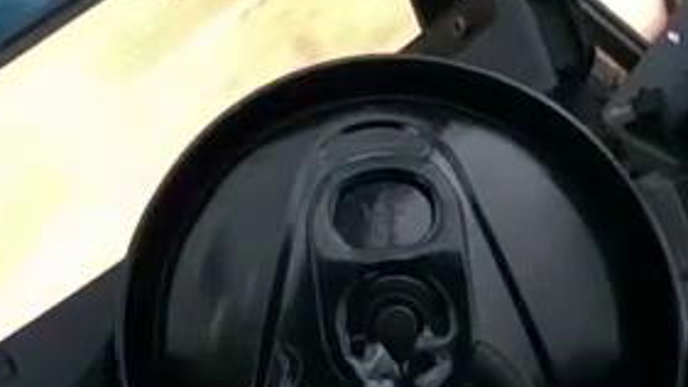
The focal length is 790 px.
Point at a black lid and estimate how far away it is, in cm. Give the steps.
Pixel: (395, 353)
Opposite edges: (126, 314), (679, 314)
Size in the image = 679 - 126 = 553 px
Physical size ≈ 5.7 cm
Depth = focal length * physical size / size in the image = 790 * 5.7 / 553 = 8.1 cm
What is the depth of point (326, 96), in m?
0.087
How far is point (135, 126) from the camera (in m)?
0.495
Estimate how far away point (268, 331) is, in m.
0.080
